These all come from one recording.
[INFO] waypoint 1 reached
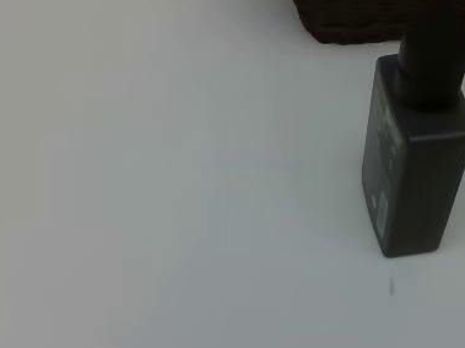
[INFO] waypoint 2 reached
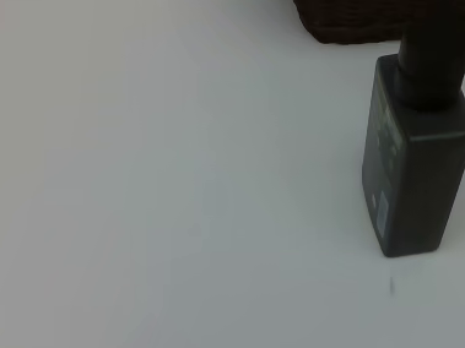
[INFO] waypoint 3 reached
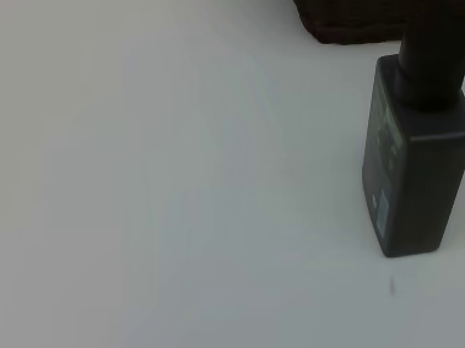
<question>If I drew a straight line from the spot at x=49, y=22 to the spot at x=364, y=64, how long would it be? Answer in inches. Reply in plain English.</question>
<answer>Going straight from the spot at x=49, y=22 to the spot at x=364, y=64 covers 8.7 inches.</answer>
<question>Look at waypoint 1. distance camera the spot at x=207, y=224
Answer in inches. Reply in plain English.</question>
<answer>In camera coordinates, the spot at x=207, y=224 has a depth of 16.9 inches.</answer>
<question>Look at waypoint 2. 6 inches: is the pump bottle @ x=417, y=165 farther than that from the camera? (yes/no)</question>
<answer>yes</answer>
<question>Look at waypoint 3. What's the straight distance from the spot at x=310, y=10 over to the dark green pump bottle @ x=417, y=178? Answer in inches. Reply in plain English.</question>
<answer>The real-world distance between the spot at x=310, y=10 and the dark green pump bottle @ x=417, y=178 is approximately 7.3 inches.</answer>
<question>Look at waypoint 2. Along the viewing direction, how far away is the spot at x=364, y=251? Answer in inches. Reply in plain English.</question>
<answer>The depth of the spot at x=364, y=251 is 16.2 inches.</answer>
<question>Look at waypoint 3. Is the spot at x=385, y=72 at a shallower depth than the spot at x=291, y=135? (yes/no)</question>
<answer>yes</answer>
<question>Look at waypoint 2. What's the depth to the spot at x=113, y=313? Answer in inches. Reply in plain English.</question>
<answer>The spot at x=113, y=313 sits 15.5 inches from the camera.</answer>
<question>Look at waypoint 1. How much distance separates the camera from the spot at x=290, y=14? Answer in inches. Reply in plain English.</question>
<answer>The spot at x=290, y=14 sits 21.3 inches from the camera.</answer>
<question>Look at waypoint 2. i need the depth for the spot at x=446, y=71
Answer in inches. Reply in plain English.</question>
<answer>The camera sees the spot at x=446, y=71 at a depth of 12.7 inches.</answer>
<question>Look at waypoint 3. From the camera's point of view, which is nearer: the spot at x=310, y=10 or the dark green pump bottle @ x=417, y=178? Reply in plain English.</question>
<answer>Of the two, the spot at x=310, y=10 and the dark green pump bottle @ x=417, y=178, the one nearest the camera is the dark green pump bottle @ x=417, y=178.</answer>
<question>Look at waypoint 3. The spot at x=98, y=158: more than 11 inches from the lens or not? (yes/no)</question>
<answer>yes</answer>
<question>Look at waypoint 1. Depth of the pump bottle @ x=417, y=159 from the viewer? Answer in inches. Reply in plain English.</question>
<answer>The distance between the lens and the pump bottle @ x=417, y=159 is 13.4 inches.</answer>
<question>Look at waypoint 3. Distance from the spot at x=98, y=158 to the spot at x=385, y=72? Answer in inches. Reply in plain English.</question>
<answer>Measured in 3D, the distance from the spot at x=385, y=72 to the spot at x=98, y=158 is 7.4 inches.</answer>
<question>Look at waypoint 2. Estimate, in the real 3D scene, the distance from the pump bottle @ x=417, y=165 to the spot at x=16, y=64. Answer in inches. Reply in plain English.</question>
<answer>Between the pump bottle @ x=417, y=165 and the spot at x=16, y=64, the distance is 11.6 inches.</answer>
